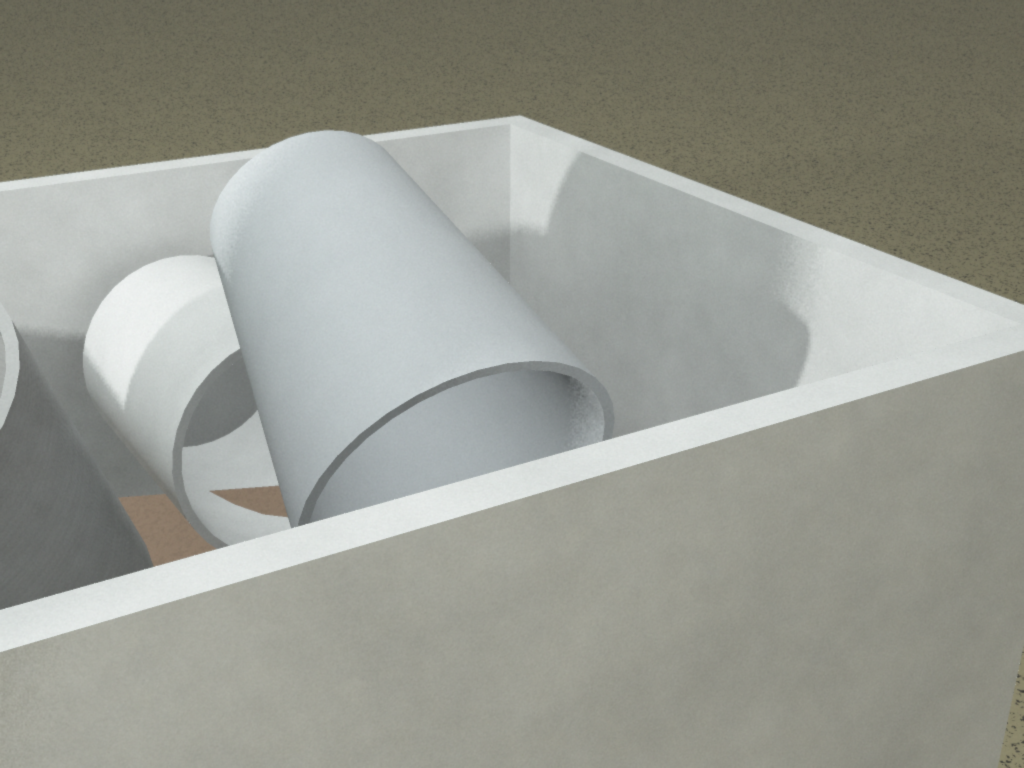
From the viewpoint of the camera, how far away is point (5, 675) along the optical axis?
0.206m

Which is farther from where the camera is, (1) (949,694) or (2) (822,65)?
(2) (822,65)

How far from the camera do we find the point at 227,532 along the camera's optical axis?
1.373 ft

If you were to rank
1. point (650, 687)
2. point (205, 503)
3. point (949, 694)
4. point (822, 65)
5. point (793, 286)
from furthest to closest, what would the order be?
point (822, 65)
point (205, 503)
point (793, 286)
point (949, 694)
point (650, 687)

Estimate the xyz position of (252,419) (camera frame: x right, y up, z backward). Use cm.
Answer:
(-10.8, -1.5, -51.2)

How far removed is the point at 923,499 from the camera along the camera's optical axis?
32.1 cm

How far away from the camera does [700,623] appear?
0.293m

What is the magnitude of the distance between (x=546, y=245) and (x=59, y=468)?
29.4 centimetres

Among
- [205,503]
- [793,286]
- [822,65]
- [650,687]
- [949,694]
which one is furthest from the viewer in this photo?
[822,65]

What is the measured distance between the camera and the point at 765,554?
296mm

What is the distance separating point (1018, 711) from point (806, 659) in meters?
0.256

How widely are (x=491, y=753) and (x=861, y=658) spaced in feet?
0.381

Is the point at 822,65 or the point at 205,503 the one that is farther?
the point at 822,65

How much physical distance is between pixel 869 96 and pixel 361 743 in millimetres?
1574

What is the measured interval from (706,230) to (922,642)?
168mm

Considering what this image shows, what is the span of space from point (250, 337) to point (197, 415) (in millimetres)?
183

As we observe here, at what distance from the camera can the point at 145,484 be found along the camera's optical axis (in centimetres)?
52.5

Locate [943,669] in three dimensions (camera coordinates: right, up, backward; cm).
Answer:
(12.5, -8.2, -35.7)

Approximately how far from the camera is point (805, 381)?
0.417 meters

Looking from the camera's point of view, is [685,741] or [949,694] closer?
[685,741]

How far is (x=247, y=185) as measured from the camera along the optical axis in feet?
1.150

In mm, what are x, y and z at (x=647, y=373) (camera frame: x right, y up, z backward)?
(55, 4, -499)

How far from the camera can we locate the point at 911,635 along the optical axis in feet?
1.121
